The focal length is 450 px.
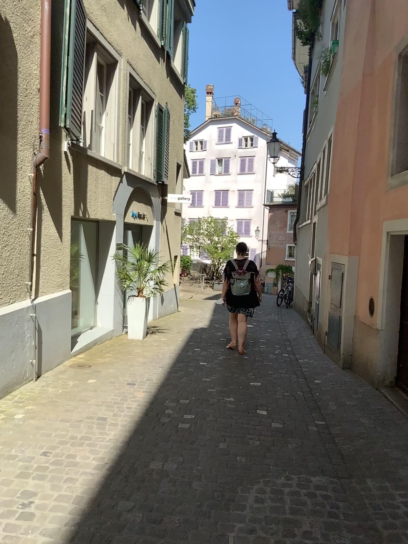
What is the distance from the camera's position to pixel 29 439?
3234 millimetres

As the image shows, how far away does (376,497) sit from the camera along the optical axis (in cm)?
269

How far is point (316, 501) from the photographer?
8.58 ft

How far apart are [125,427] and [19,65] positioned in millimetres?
3391

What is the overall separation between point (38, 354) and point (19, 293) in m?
0.77

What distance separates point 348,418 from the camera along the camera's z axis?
13.3 ft

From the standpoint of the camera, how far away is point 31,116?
4559mm

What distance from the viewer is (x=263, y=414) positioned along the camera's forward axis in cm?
412

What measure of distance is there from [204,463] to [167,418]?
0.87 m

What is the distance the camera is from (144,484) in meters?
2.70

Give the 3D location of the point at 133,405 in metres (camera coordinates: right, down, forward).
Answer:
(-0.65, 1.23, 4.12)

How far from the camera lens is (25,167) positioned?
4.45 metres

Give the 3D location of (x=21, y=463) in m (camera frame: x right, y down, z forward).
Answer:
(-1.16, 1.22, 2.87)

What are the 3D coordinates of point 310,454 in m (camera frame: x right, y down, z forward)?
(0.76, 1.34, 3.29)

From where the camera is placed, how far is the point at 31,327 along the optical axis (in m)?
4.59
